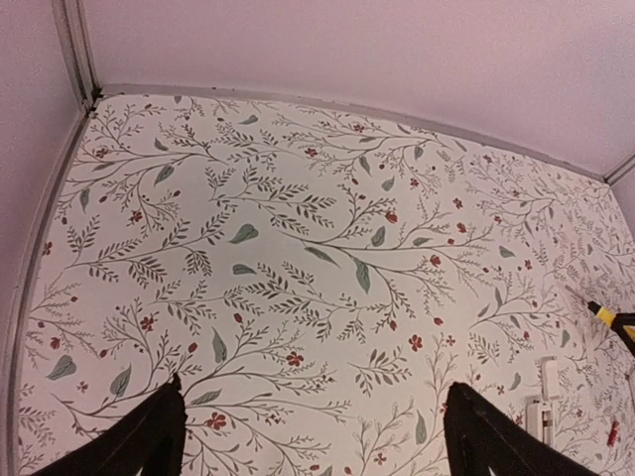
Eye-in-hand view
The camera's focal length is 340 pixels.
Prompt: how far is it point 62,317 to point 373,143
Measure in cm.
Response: ~42.8 cm

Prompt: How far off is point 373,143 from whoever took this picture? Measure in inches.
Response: Its depth is about 17.8 in.

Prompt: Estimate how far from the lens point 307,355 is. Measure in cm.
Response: Its depth is about 29.8 cm.

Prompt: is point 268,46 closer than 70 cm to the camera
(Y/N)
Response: Y

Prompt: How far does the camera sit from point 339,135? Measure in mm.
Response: The depth is 443 mm.

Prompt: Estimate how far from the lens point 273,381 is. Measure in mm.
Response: Depth: 279 mm.

